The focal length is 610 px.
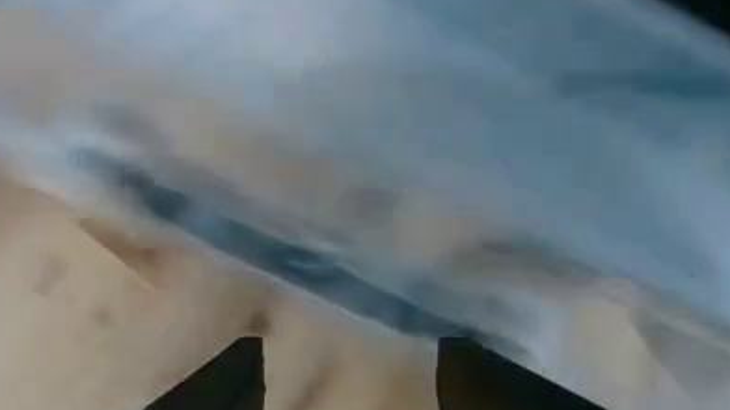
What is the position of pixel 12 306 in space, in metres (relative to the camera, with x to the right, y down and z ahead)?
(-0.111, 0.032, 0.175)

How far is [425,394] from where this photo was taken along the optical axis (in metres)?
0.229

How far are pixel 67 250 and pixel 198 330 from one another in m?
0.053

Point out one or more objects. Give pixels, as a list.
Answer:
- blurred lid [572,142]

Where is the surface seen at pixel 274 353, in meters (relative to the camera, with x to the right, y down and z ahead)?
(-0.032, 0.053, 0.209)

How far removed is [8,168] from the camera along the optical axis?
200mm

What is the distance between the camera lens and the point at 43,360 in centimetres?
17.1

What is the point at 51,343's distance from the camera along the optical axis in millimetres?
175

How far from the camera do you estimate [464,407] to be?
0.297 ft

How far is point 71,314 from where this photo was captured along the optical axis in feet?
0.600

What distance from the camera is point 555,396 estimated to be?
8.1 cm

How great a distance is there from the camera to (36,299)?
0.180m
